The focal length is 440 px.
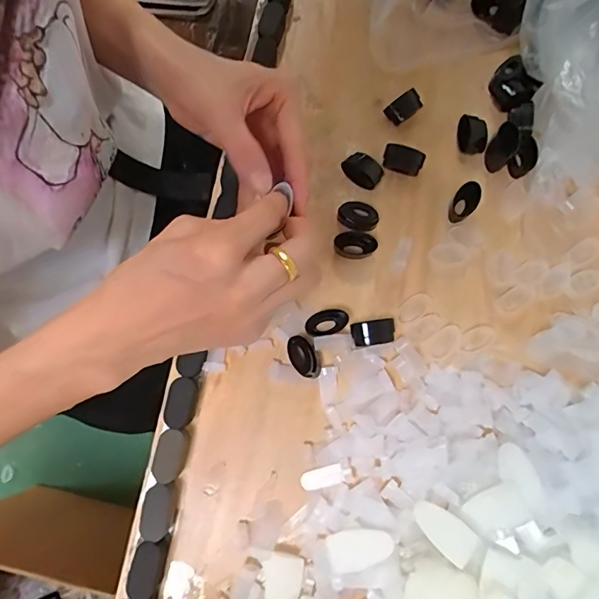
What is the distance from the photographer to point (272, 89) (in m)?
0.28

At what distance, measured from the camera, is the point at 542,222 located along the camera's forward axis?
1.223ft

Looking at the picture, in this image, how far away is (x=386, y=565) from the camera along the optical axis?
309mm

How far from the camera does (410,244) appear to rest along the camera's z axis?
1.189 ft

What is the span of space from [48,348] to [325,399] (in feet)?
0.64

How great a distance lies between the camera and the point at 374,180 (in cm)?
37.5

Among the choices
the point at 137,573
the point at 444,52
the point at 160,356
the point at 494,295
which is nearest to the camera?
the point at 160,356

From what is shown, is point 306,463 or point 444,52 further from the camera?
point 444,52

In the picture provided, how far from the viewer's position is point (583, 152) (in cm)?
35.9

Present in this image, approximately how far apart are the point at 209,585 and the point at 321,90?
41.8 centimetres

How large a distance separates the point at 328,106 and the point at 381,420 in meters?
0.28

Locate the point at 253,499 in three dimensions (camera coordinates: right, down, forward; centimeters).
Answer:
(-3.4, 15.0, 33.1)

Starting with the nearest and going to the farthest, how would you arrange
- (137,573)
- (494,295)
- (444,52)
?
(137,573)
(494,295)
(444,52)

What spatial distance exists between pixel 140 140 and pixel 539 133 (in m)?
0.35

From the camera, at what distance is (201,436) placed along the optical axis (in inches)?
13.36

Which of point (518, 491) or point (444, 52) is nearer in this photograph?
point (518, 491)

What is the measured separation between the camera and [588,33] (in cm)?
33.2

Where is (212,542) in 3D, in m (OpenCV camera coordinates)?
(-0.064, 0.178, 0.323)

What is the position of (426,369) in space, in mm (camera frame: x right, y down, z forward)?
(99, 54, 344)

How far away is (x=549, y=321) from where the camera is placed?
1.159 feet

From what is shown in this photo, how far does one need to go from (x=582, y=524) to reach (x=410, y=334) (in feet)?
0.56

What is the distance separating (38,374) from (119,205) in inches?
7.27

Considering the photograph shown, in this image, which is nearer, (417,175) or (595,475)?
(595,475)
